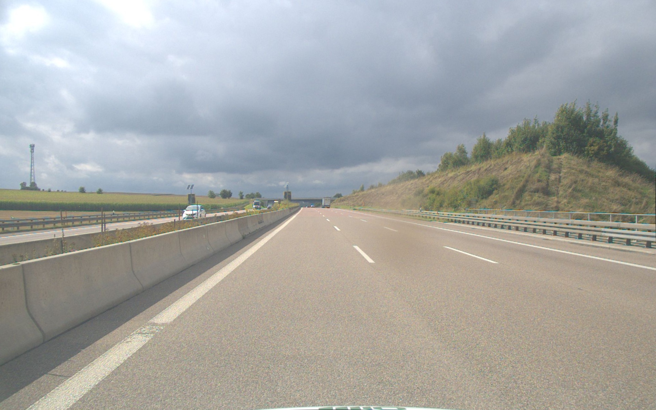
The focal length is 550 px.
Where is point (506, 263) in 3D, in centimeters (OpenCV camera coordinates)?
(477, 161, 1522)

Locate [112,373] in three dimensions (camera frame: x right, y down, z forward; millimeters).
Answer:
(-1974, 1462, 4922)

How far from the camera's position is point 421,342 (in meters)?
6.14

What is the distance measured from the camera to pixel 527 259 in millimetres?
16577

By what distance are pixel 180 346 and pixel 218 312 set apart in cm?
184

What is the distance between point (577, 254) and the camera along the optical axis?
1842 centimetres

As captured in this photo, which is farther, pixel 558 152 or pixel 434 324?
pixel 558 152

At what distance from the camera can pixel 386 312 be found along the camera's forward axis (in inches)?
314

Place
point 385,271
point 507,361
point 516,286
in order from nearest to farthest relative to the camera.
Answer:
point 507,361, point 516,286, point 385,271

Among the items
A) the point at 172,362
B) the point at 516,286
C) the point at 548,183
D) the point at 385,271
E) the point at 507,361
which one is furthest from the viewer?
the point at 548,183

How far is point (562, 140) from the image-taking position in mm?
64726

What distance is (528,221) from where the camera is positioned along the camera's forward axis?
3171 cm

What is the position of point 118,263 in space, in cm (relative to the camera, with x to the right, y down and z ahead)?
(-339, 93, 870)

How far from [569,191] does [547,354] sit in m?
53.0

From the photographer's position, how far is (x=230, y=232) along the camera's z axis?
20.8 metres

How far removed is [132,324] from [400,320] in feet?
11.3

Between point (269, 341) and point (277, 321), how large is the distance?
1.05 meters

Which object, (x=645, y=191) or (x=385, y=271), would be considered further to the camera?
(x=645, y=191)

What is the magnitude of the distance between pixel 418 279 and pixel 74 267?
6863 mm

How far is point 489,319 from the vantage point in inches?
304

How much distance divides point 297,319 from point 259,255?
362 inches

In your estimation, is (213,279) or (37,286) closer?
(37,286)

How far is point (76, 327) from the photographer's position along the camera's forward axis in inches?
260
